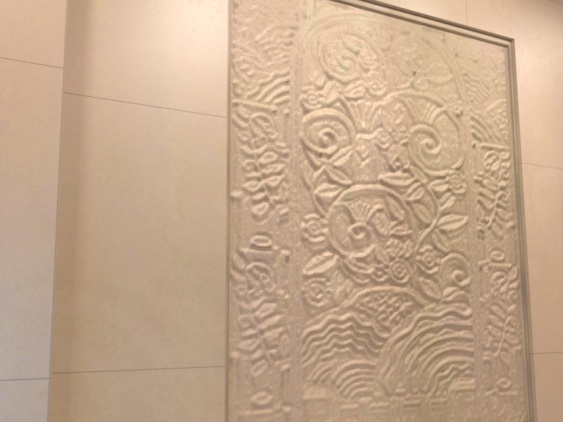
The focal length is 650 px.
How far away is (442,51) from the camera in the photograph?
214 cm

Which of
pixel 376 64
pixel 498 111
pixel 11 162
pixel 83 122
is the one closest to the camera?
pixel 11 162

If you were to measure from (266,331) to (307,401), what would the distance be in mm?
220

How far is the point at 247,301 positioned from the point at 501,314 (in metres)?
0.90

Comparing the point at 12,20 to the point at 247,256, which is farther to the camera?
the point at 247,256

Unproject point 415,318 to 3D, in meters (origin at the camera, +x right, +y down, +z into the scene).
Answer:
(0.40, 0.32, 1.92)

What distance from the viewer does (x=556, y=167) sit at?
7.43 feet

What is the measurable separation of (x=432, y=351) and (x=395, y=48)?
946mm

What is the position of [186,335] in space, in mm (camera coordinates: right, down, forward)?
(-229, 301, 1580)

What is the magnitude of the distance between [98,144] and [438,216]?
41.2 inches

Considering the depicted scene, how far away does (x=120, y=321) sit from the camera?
1517 millimetres

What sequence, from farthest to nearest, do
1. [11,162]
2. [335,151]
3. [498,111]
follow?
1. [498,111]
2. [335,151]
3. [11,162]

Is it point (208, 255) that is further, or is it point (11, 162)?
point (208, 255)

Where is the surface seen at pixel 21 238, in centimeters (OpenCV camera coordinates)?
(-51, 6, 131)

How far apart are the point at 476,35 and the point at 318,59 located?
2.12 ft

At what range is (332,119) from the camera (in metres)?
1.91

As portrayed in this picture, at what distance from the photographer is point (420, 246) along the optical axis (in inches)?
77.9

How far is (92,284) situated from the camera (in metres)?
1.50

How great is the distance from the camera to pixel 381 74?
2011mm

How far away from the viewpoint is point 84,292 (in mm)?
1493

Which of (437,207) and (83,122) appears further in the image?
(437,207)

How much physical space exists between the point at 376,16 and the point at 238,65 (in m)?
0.52

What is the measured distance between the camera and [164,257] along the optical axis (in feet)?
5.21
